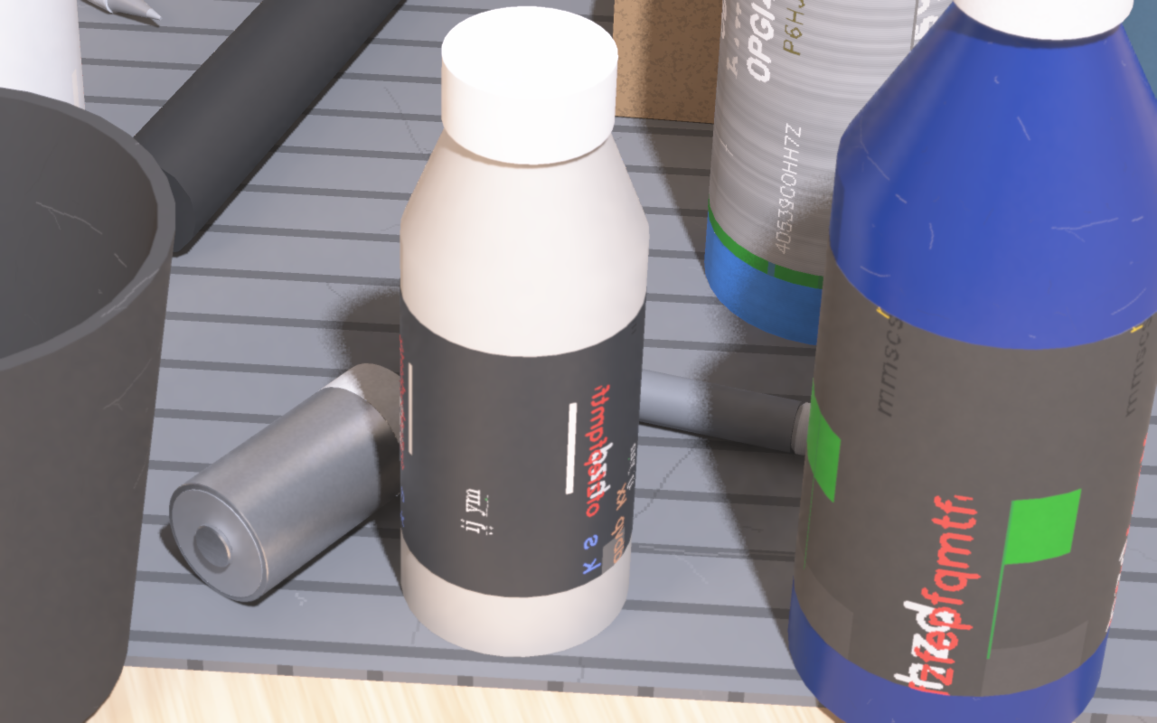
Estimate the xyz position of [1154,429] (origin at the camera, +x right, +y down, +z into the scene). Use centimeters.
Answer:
(12.1, 1.4, 62.3)

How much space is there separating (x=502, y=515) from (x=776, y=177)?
119 millimetres

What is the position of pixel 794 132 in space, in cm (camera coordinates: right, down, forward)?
(4.5, -4.7, 61.3)

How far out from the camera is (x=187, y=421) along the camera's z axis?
2.014 feet

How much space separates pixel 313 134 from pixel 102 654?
0.650 feet

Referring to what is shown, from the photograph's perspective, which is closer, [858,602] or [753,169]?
[858,602]

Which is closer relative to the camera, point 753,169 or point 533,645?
point 533,645

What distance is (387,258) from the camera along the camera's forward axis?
2.174ft

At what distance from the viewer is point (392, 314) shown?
2.119 ft

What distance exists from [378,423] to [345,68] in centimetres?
17.1

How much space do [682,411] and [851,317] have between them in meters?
0.111

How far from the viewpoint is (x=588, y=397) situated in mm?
527

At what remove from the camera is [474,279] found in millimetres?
511

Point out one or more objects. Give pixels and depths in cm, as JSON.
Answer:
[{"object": "battery", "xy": [293, 485], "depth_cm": 56.2}]

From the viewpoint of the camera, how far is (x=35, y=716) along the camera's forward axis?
530 millimetres

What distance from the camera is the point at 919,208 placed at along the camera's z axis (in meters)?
0.482

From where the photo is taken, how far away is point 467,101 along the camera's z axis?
19.65 inches

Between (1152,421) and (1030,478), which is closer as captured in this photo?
(1030,478)
